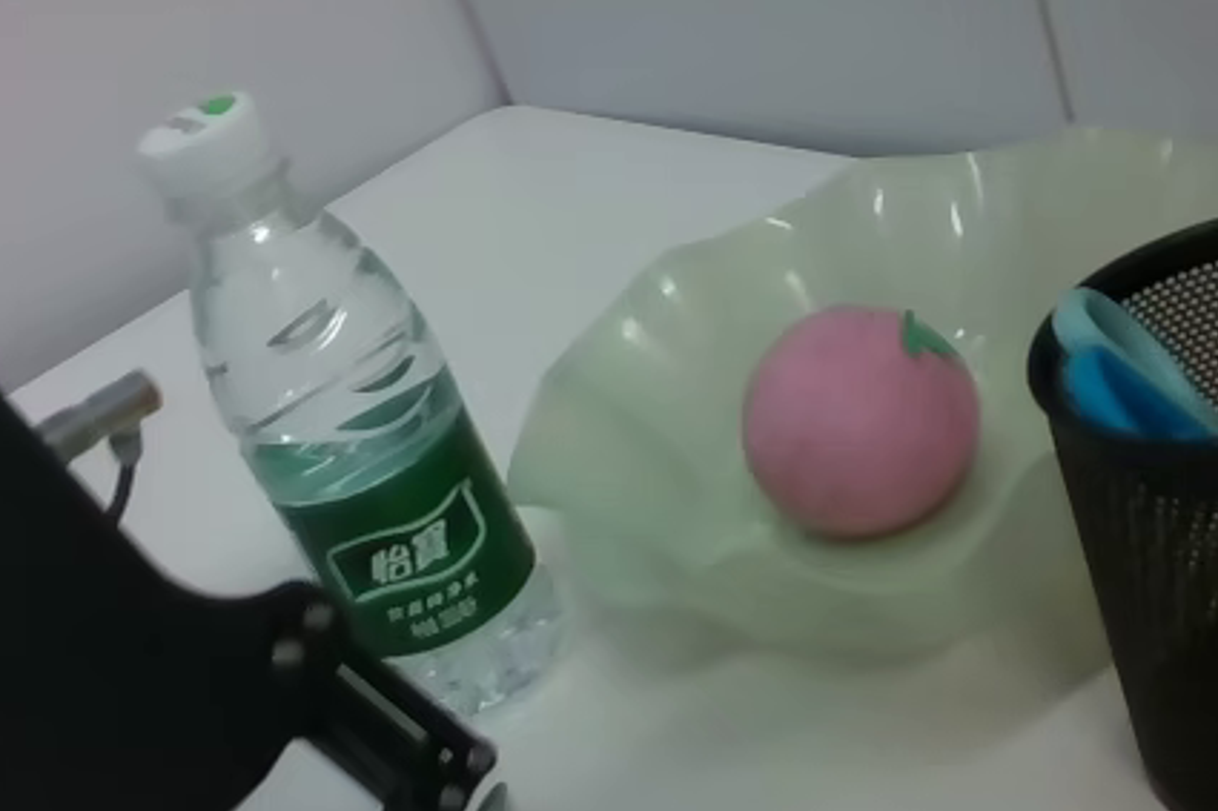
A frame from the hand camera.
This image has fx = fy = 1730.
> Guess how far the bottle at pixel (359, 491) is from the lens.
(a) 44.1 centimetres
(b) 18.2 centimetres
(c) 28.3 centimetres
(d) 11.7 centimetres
(a)
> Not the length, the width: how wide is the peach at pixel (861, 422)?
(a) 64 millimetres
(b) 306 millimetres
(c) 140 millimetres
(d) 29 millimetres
(a)
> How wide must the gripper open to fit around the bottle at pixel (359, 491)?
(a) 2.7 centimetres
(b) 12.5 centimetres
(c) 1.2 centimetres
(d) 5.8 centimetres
(d)
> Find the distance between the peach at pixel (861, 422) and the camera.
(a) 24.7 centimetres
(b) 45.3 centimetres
(b)
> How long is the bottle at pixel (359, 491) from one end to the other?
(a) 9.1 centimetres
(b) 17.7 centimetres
(b)
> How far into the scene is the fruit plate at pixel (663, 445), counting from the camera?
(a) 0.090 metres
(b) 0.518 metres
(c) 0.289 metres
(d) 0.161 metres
(b)
